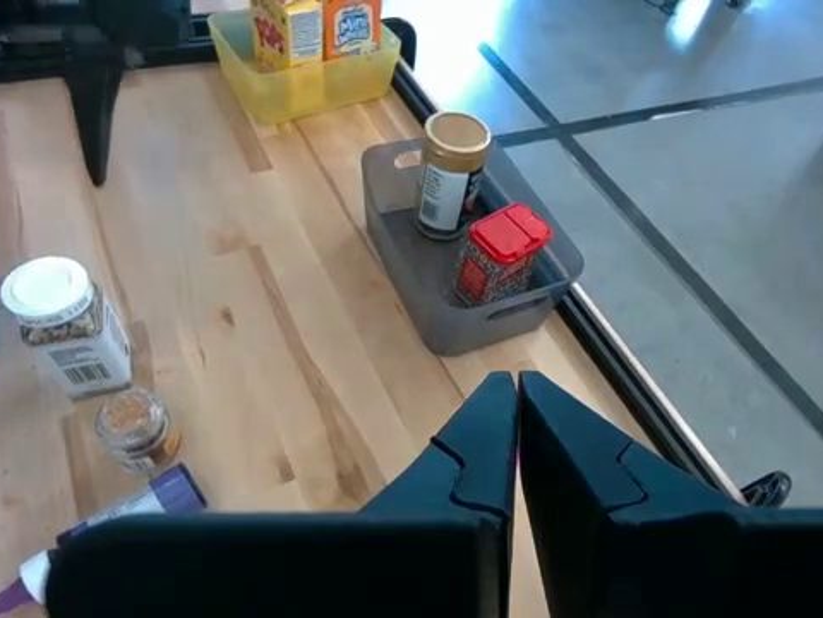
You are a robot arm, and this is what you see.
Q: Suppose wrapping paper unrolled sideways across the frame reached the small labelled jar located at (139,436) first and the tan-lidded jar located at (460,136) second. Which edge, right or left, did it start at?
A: left
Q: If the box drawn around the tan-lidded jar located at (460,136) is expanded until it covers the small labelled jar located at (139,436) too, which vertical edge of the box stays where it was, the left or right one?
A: right
